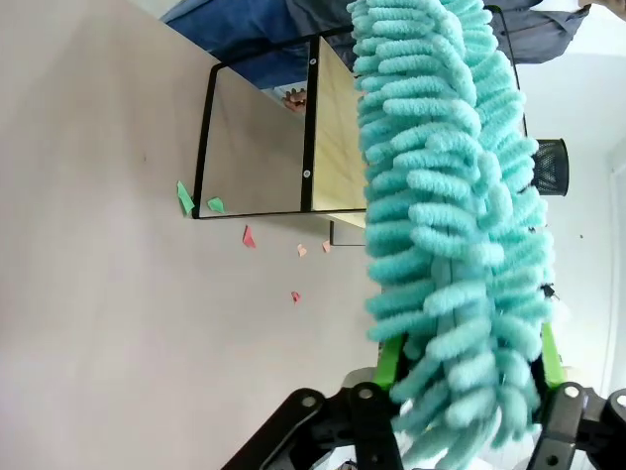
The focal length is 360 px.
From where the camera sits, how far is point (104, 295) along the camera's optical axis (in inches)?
12.89

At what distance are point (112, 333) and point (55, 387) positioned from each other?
3.66 inches

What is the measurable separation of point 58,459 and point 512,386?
1.199 ft

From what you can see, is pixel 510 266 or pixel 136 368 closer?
pixel 510 266

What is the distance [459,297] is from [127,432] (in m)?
0.389

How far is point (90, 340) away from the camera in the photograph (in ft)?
0.983

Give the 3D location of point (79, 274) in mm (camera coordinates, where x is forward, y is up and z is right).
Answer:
(298, -35, -228)

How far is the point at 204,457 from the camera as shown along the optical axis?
44.7 centimetres

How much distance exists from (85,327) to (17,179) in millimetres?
157

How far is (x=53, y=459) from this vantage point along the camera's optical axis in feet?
0.717

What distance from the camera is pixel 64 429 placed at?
0.243m

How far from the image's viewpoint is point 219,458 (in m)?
0.470

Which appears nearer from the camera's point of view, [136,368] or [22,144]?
[22,144]

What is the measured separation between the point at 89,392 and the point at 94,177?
8.56 inches

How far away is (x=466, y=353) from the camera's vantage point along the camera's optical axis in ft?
0.323

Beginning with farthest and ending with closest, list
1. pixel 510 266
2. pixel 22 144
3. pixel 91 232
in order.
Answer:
pixel 91 232
pixel 22 144
pixel 510 266

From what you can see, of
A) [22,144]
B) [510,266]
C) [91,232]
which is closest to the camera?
[510,266]

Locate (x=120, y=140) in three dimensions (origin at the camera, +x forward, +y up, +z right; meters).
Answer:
(0.344, 0.105, -0.210)

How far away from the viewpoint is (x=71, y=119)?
27.8 centimetres

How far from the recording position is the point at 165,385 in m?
0.400

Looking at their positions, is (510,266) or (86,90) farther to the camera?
(86,90)

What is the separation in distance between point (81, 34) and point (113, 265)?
0.247 meters

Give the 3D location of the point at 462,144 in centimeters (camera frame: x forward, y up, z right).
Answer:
(10.7, 3.0, 4.8)
